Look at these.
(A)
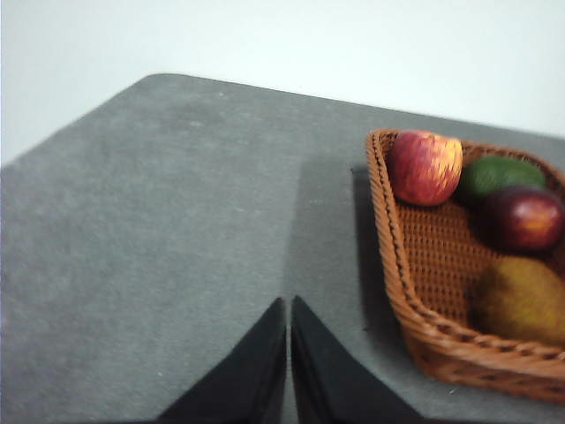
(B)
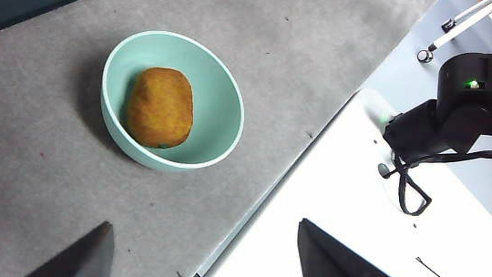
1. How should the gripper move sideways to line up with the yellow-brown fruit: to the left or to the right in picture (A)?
Right
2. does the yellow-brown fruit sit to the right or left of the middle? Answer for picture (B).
Left
